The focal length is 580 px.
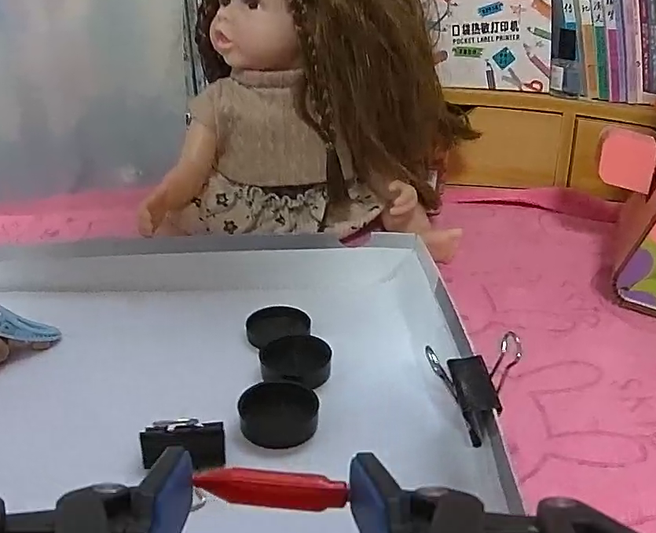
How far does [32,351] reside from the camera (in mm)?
284

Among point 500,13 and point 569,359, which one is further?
point 500,13

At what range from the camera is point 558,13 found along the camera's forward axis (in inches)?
17.49

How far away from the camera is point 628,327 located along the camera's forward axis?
318mm

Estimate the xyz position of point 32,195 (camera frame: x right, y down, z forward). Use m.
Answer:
(-0.257, -0.068, 0.468)

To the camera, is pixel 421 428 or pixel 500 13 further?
pixel 500 13

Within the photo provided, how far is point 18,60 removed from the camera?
44.8 centimetres

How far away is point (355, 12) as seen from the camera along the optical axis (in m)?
0.316

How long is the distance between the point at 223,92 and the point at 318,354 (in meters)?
0.204

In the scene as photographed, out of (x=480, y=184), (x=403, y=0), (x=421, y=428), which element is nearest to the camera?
(x=421, y=428)

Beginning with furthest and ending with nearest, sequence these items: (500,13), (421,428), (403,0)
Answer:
(500,13) → (403,0) → (421,428)

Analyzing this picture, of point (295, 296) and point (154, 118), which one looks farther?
point (154, 118)

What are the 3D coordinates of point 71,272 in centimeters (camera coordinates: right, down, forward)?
(-15.6, 0.2, 33.6)

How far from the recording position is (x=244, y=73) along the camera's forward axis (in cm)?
37.2

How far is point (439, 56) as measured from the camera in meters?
0.456

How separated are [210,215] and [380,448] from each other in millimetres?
229

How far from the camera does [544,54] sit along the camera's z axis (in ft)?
1.481

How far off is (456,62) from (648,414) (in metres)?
0.319

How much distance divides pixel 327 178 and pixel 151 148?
0.563ft

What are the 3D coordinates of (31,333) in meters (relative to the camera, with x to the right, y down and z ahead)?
(-0.157, 0.033, 0.281)

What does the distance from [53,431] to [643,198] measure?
0.372 meters

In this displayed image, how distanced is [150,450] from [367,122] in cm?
22.9

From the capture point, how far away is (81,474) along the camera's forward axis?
0.212 metres
